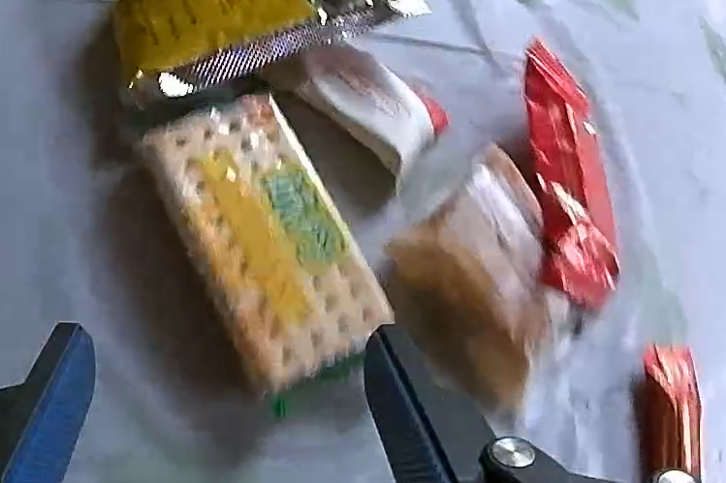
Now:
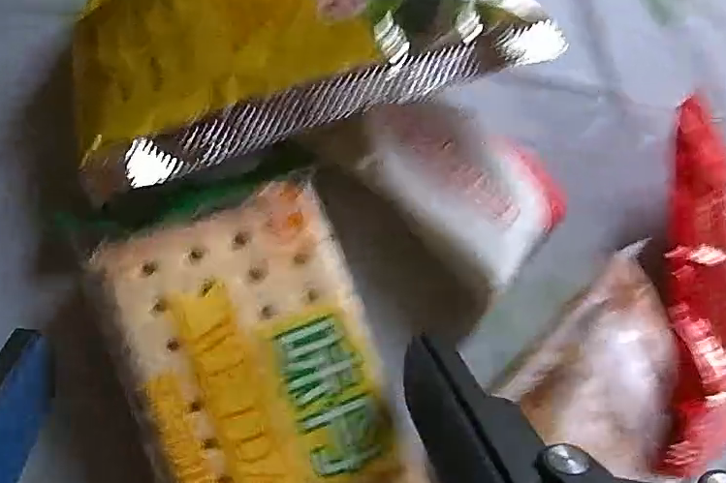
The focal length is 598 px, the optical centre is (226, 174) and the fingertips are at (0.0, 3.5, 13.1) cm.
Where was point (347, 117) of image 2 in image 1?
[291, 55]
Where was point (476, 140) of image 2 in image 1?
[377, 73]
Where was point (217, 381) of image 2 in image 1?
[231, 206]
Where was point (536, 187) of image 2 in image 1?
[426, 108]
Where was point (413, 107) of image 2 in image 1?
[332, 51]
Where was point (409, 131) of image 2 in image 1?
[331, 67]
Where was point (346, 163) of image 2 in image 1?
[292, 87]
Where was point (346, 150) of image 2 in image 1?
[291, 79]
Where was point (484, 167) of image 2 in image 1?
[386, 94]
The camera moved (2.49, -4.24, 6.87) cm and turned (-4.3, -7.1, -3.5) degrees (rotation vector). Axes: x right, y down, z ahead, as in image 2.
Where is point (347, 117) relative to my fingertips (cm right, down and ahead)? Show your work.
Match in image 1: (291, 55)
Lens distortion: small
Corrected for the turn = (291, 55) rotated by (4.3, 7.1, 3.5) degrees = (378, 11)
Parallax in y = 11 − 117 = -106 px
Pixels from centre = 11 − 174 = -163 px
Depth = (focal length × move down − pixels from centre × move ahead) ÷ parallax = (598 × (-4.24) − (-163) × 6.87) ÷ (-106) = (-2535.52 − (-1119.81)) ÷ (-106) = -1415.71 ÷ (-106) = 13.4 cm
Right of the camera = (x − centre x) × depth ÷ focal length = (347 − 226) × 13.4 ÷ 598 = 2.7 cm
Down from the camera = (y − centre y) × depth ÷ focal length = (117 − 174) × 13.4 ÷ 598 = -1.3 cm
From the fingertips = (right, down, depth) − fingertips = (2.7, -1.3, 13.4) − (0.0, 3.5, 13.1) = (2.7, -4.8, 0.3) cm
If I closed now, would that point be between the fingertips? no
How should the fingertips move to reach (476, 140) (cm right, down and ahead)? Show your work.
Match in image 1: (377, 73)
Lens distortion: large, but it has little effect on this depth
Corrected for the turn = (377, 73) rotated by (4.3, 7.1, 3.5) degrees = (470, 33)
Parallax in y = 33 − 140 = -107 px
Pixels from centre = 33 − 174 = -141 px
Depth = (focal length × move down − pixels from centre × move ahead) ÷ parallax = (598 × (-4.24) − (-141) × 6.87) ÷ (-107) = (-2535.52 − (-968.67)) ÷ (-107) = -1566.85 ÷ (-107) = 14.6 cm
Right of the camera ≈ 6.5 cm
Down from the camera ≈ -0.9 cm
From the fingertips = (right, down, depth) − fingertips = (6.5, -0.9, 14.6) − (0.0, 3.5, 13.1) = (6.5, -4.4, 1.5) cm
If I closed now, would that point be between the fingertips? no
